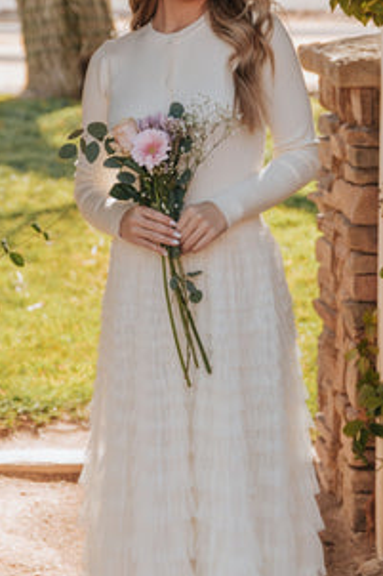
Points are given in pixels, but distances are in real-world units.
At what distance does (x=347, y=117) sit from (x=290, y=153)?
1.38 meters

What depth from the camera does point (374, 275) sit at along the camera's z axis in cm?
448

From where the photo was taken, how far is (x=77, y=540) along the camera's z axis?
15.6 feet

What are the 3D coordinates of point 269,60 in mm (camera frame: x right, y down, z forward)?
(190, -553, 3204)

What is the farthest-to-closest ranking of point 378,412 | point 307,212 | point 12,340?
1. point 307,212
2. point 12,340
3. point 378,412

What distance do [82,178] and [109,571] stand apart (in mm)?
967

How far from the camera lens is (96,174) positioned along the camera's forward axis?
3.34m

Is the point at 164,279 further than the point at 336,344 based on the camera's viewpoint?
No

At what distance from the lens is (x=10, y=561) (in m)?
4.54

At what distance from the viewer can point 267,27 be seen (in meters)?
3.20

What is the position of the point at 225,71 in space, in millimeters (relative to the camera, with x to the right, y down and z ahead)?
(83, -523, 3186)

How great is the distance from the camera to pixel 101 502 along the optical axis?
3296 millimetres

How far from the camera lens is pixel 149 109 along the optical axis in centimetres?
320

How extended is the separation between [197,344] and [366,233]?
4.72ft

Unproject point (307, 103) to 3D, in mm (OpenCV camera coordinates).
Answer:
(283, -446, 3209)

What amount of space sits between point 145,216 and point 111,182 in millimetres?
371

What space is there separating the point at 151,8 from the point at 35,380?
3.47 meters

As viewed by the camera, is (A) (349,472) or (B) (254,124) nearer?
(B) (254,124)

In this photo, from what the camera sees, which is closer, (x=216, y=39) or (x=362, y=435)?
(x=216, y=39)

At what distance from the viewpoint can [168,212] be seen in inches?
121

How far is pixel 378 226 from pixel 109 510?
157 centimetres

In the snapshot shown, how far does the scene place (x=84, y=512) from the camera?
3.39 m

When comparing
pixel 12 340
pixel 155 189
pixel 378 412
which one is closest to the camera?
pixel 155 189
